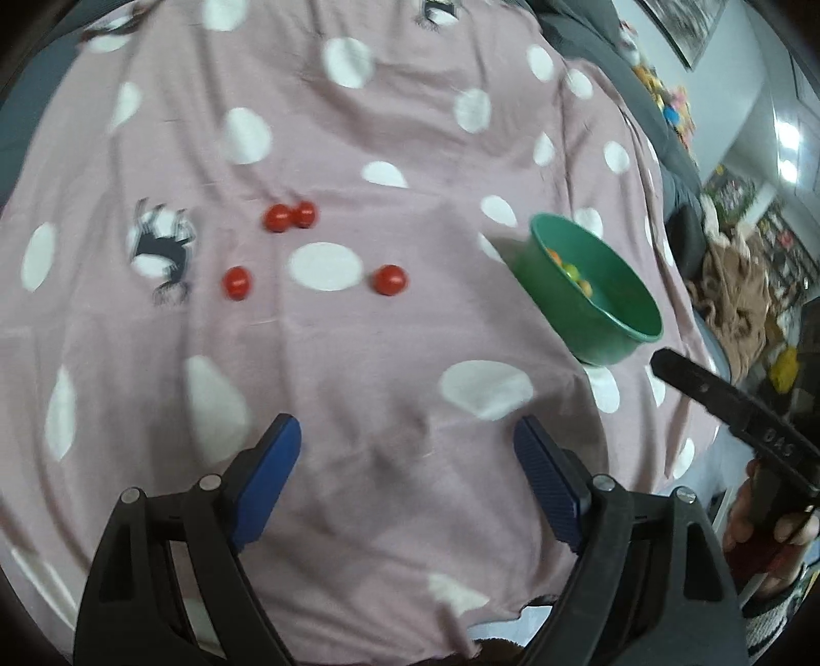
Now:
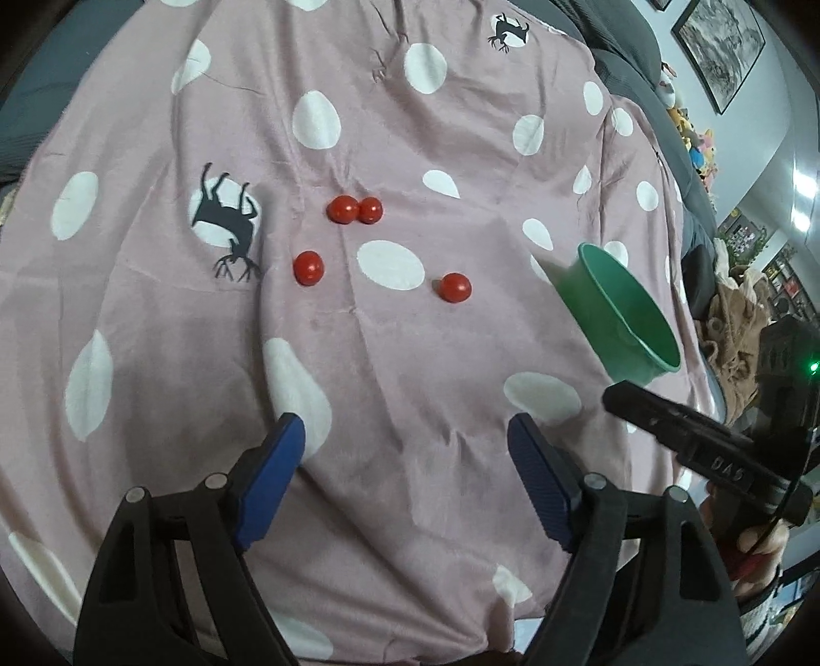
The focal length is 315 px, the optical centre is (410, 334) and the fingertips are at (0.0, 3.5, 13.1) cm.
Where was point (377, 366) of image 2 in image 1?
[297, 373]
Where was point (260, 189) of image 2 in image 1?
[195, 213]
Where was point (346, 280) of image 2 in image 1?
[275, 289]
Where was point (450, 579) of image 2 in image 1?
[368, 587]
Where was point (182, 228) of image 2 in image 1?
[125, 265]
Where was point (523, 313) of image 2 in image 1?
[471, 298]
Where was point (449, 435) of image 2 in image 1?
[359, 440]
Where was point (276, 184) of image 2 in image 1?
[208, 205]
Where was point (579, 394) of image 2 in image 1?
[532, 379]
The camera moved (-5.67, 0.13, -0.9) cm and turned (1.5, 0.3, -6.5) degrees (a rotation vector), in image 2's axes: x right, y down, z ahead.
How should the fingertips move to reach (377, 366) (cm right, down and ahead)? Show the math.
Match in image 1: (297, 373)
Lens distortion: too large to triangulate
Depth by eye ≈ 20.8 cm
Right of the camera = (x − centre x) × depth / focal length = (377 − 410) × 20.8 / 315 = -2.2 cm
Down from the camera = (y − centre y) × depth / focal length = (366 − 334) × 20.8 / 315 = 2.1 cm
From the fingertips = (right, down, depth) − fingertips = (-2.2, 2.1, 20.8) − (0.0, 3.5, 13.1) = (-2.2, -1.4, 7.7) cm
Between the fingers? no
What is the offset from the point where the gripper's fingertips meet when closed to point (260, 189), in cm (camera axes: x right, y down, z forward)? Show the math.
Match in image 1: (195, 213)
Lens distortion: too large to triangulate
Depth by eye ≈ 24.1 cm
Right of the camera ≈ -13.6 cm
Down from the camera ≈ -13.3 cm
From the fingertips = (right, down, depth) − fingertips = (-13.6, -13.3, 24.1) − (0.0, 3.5, 13.1) = (-13.6, -16.8, 11.0) cm
Between the fingers? no
